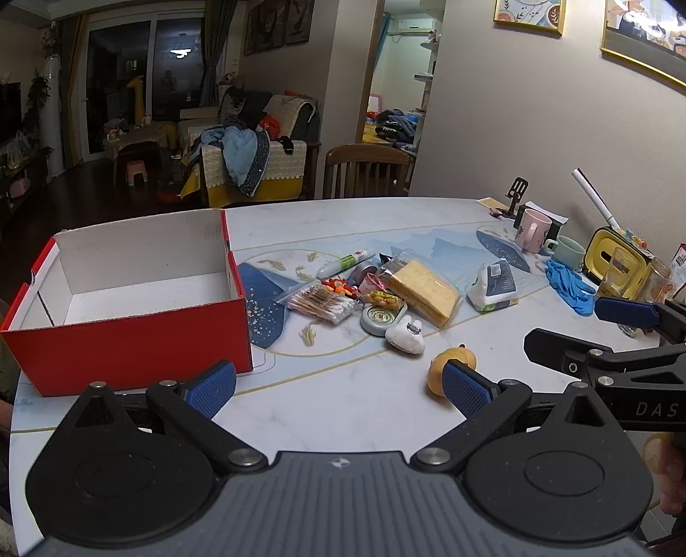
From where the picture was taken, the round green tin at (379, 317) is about 438 millimeters away.
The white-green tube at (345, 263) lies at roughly 535 millimeters from the camera.
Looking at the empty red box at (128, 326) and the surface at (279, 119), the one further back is the surface at (279, 119).
